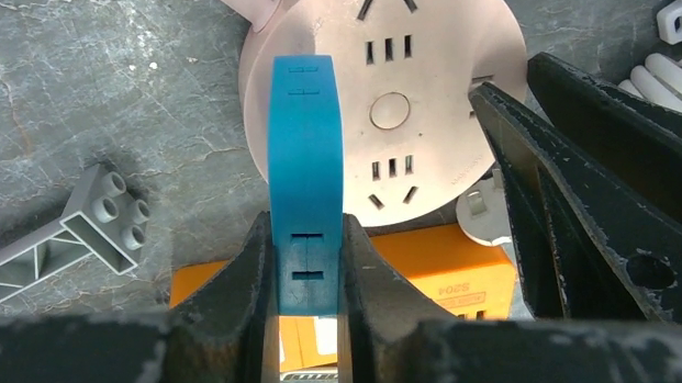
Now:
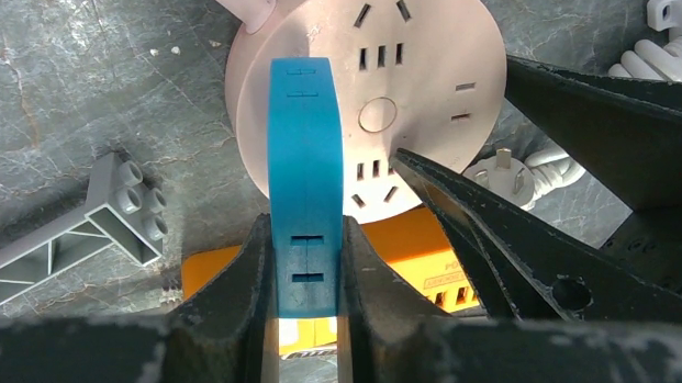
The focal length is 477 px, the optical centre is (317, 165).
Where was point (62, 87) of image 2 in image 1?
[48, 100]
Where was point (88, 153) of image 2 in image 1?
[76, 163]
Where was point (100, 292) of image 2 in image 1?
[94, 300]
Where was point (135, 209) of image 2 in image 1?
[111, 218]
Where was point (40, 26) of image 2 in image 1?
[26, 44]
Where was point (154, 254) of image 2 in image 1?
[129, 262]
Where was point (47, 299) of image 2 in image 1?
[45, 304]
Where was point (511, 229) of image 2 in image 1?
moved
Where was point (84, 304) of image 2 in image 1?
[79, 311]
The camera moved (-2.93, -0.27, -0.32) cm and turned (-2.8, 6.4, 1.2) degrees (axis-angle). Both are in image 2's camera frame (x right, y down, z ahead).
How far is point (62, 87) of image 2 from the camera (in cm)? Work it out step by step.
Same point in image 1: (48, 100)
Lens distortion: small
With the camera's turn undone = (48, 100) rotated by (2.8, -6.4, -1.2) degrees = (-32, 77)
Disparity in x = -32 - 62 = -94 px
Pixels from centre = -32 - 317 = -349 px
Depth = (focal length · move right - pixels from centre · move ahead) / disparity = (477 · (-2.93) - (-349) · (-0.32)) / (-94) = (-1397.61 - 111.68) / (-94) = -1509.29 / (-94) = 16.1 cm
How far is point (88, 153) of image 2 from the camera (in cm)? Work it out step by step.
Same point in image 1: (76, 163)
Lens distortion: small
With the camera's turn undone = (76, 163) rotated by (2.8, -6.4, -1.2) degrees = (4, 145)
Disparity in x = 4 - 88 = -84 px
Pixels from centre = 4 - 317 = -313 px
Depth = (focal length · move right - pixels from centre · move ahead) / disparity = (477 · (-2.93) - (-313) · (-0.32)) / (-84) = (-1397.61 - 100.16) / (-84) = -1497.77 / (-84) = 17.8 cm
